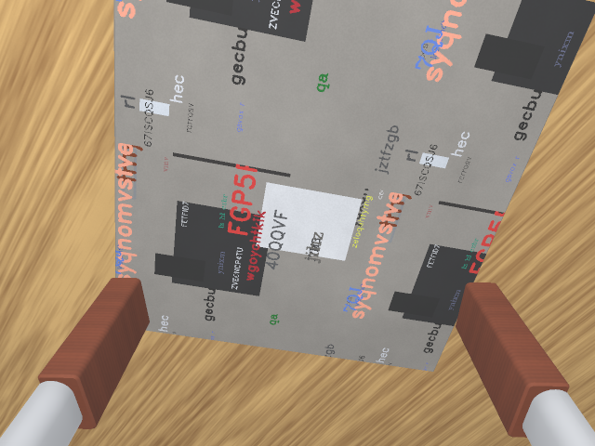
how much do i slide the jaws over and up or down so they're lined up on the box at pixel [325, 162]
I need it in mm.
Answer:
11 millimeters right, 17 millimeters up.
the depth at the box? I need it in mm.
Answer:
198 millimeters.
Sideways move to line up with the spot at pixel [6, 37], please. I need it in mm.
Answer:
157 millimeters left.
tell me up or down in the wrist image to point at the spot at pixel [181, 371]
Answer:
Down.
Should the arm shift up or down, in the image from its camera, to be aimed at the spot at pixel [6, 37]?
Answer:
Up.
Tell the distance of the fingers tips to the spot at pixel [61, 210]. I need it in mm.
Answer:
197 millimeters.
